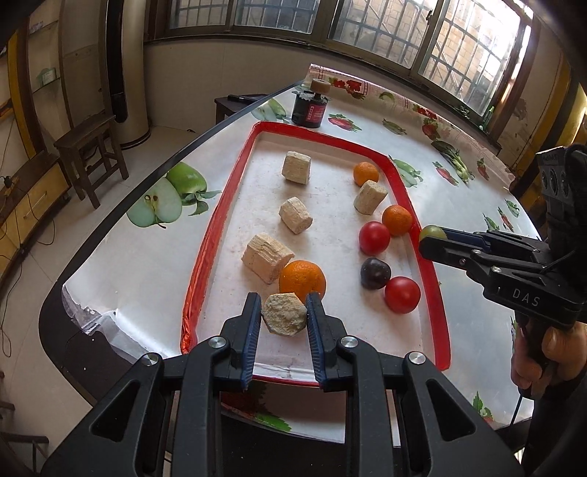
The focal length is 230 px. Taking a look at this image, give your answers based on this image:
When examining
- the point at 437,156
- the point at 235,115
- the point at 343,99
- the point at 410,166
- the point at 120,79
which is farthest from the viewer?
the point at 120,79

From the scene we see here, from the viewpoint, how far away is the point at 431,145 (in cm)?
52.2

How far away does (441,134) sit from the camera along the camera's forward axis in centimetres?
53.9

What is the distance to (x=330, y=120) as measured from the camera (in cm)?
42.3

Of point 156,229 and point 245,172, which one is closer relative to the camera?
point 156,229

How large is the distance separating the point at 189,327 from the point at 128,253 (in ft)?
0.302

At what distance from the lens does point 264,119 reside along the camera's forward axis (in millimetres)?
338

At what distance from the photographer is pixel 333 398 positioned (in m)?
0.128

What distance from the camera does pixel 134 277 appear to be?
0.151 metres

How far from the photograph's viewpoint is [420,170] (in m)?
0.375

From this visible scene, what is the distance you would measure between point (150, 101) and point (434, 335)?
227.6 cm

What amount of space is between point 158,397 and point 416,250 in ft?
0.825

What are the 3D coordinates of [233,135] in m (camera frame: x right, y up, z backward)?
(-0.066, 0.142, -0.277)

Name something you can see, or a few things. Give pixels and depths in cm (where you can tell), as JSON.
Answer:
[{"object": "cork lid", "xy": [320, 86], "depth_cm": 31.5}, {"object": "red-rimmed tray", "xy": [216, 234], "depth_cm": 17.2}, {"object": "beige chunk", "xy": [284, 319], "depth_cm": 11.0}, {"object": "wooden stool", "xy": [87, 132]}, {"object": "dark plum", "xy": [375, 272], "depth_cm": 17.9}]

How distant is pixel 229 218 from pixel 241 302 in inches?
3.27

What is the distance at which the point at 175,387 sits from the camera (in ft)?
0.207

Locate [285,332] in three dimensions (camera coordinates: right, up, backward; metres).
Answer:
(0.002, -0.047, -0.109)

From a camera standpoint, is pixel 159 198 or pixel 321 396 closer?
pixel 321 396
